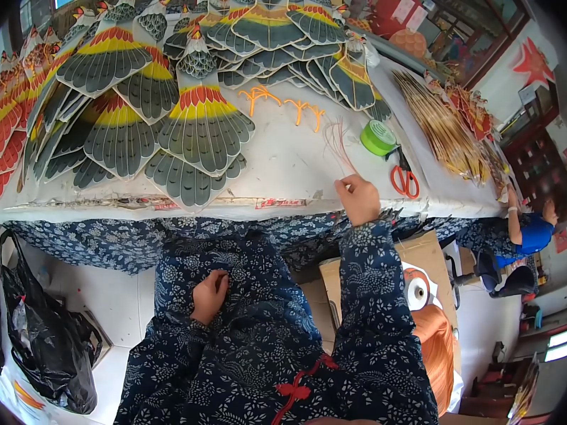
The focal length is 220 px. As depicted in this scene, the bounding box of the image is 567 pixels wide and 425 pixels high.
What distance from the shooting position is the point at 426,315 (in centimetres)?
59.6

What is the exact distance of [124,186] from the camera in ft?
1.144

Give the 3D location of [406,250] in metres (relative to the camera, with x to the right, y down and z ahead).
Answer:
(0.505, 0.152, 0.792)

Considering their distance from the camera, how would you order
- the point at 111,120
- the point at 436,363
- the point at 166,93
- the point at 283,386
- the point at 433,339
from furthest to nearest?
the point at 433,339, the point at 436,363, the point at 166,93, the point at 111,120, the point at 283,386

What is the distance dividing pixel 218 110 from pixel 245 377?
1.718 ft

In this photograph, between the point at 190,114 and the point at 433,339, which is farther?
the point at 433,339

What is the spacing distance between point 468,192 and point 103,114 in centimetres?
134.4

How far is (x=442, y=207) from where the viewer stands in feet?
2.094

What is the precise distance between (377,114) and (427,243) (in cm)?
63.4

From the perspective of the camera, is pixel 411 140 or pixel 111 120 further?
pixel 411 140

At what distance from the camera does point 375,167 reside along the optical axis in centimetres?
56.6

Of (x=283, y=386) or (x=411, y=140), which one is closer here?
(x=283, y=386)

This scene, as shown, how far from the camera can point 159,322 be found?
41.6cm

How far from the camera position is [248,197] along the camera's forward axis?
0.419 m

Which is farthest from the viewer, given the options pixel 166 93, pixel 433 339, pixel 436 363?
pixel 433 339

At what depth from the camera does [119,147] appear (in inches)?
13.52

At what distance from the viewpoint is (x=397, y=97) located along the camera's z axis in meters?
0.898

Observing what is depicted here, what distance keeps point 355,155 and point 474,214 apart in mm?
874

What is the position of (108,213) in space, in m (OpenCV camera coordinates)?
(-0.378, -0.001, 0.363)

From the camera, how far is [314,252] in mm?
885

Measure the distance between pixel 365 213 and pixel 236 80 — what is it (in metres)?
0.506

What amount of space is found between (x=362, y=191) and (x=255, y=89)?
0.412m

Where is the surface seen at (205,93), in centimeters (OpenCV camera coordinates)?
(-16.9, -26.3, 41.0)
